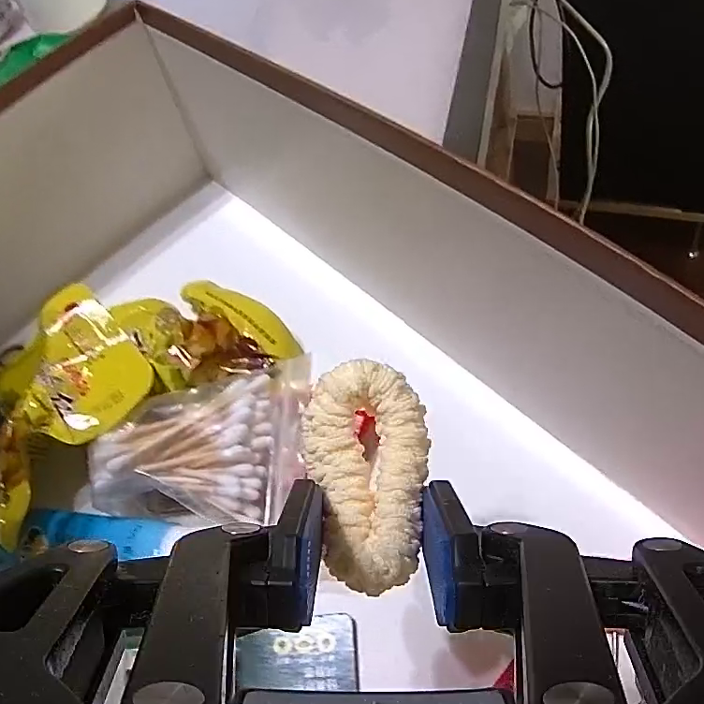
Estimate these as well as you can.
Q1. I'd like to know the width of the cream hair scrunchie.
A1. 0.023 metres

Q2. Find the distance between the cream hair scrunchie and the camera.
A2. 0.137 metres

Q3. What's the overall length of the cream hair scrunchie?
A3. 0.051 metres

